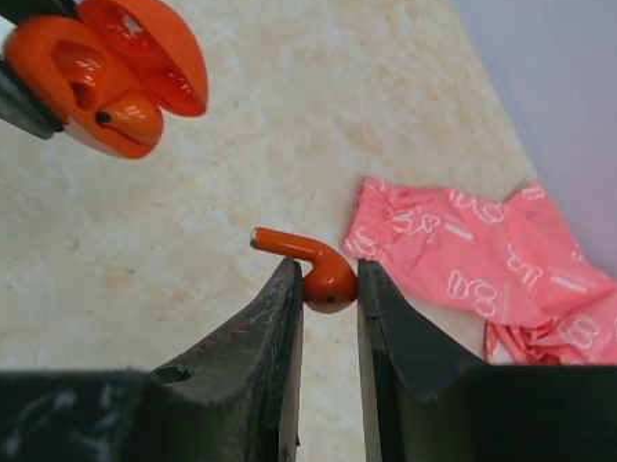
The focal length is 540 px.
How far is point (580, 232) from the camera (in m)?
0.740
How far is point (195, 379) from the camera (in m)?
0.069
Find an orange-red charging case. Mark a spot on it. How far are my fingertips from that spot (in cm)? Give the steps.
Where the fingertips would meet: pixel (335, 266), depth ≈ 14.9 cm
Orange-red charging case: pixel (123, 64), depth ≈ 15.4 cm
Ahead = object depth - fingertip depth = 15.4 - 14.9 = 0.5 cm
Right of the fingertips ≈ -6.1 cm
Down from the fingertips ≈ -5.7 cm
Total distance = √(ahead² + right² + down²) = √(0.5² + (-6.1)² + (-5.7)²) = 8.4 cm
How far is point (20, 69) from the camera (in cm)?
13.9
